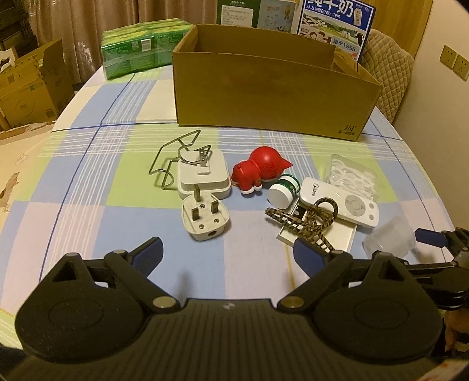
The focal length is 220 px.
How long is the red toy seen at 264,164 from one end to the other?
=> ~0.065m
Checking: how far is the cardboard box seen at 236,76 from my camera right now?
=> ~0.275m
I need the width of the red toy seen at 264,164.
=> ~0.035m
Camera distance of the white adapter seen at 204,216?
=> ~0.228m
